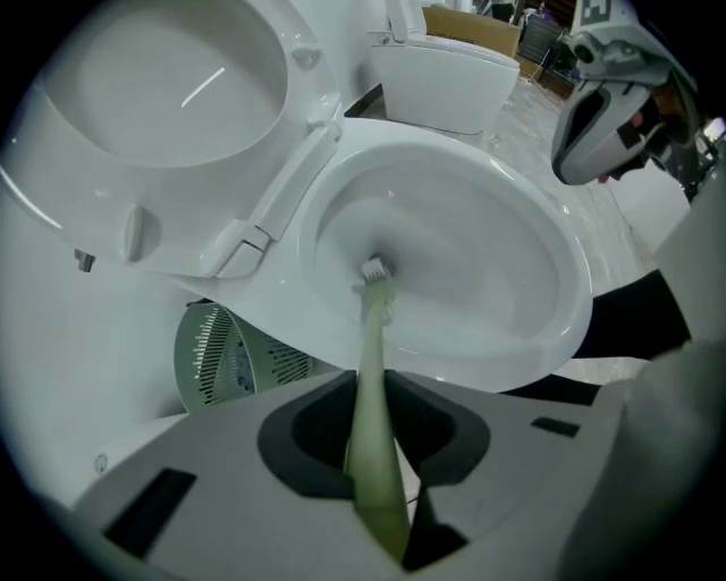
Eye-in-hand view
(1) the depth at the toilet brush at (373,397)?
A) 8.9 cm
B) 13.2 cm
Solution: A
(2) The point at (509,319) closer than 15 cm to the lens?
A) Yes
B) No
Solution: B
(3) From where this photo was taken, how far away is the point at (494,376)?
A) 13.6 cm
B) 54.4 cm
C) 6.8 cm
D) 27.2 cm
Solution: A
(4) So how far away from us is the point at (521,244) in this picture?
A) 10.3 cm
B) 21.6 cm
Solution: B
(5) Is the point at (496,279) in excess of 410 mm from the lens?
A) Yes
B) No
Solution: B
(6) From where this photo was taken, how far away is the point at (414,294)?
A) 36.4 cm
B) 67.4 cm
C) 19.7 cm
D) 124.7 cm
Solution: A
